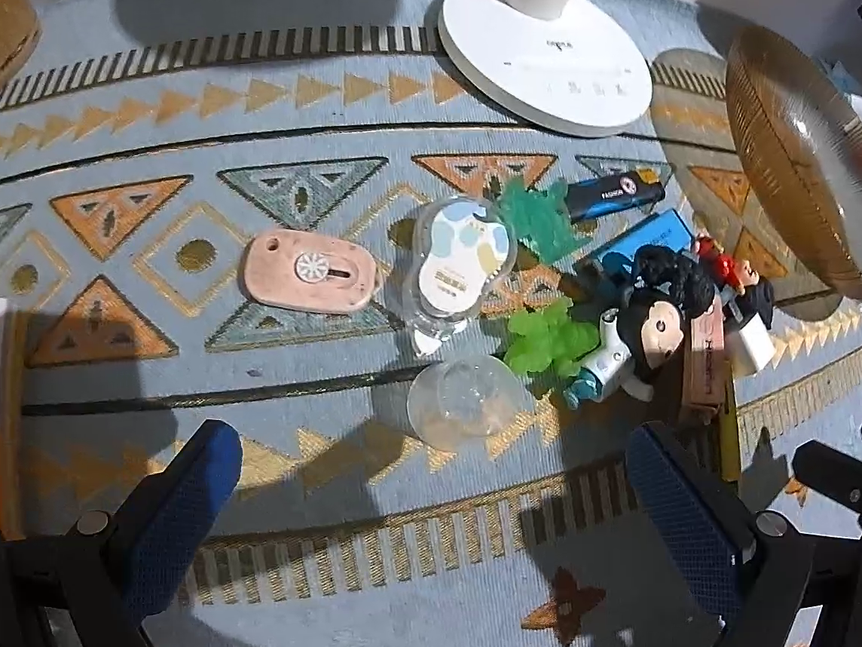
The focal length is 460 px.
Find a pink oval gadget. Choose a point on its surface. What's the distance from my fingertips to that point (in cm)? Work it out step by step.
Where the fingertips would meet: at (430, 411), depth ≈ 13.1 cm
Pink oval gadget: at (291, 268), depth ≈ 19.1 cm
Forward = object depth − fingertip depth = 19.1 − 13.1 = 6.0 cm
Right of the fingertips ≈ -5.9 cm
Down from the fingertips ≈ -4.4 cm
Straight-line distance = √(forward² + right² + down²) = √(6.0² + (-5.9)² + (-4.4)²) = 9.5 cm
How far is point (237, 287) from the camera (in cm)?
19.3
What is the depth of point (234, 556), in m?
0.155
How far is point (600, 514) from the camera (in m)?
0.194
